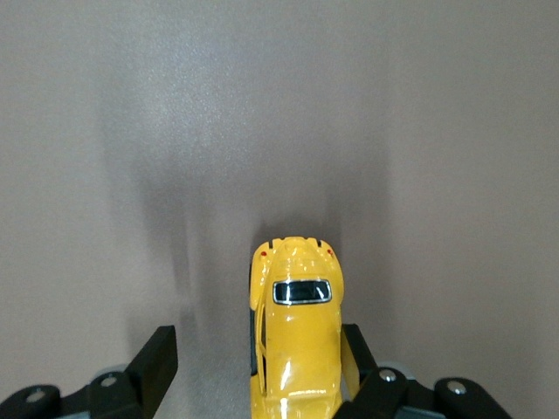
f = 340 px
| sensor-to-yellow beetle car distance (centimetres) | 15.7 |
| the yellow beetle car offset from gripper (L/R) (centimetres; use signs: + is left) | -1.7 |
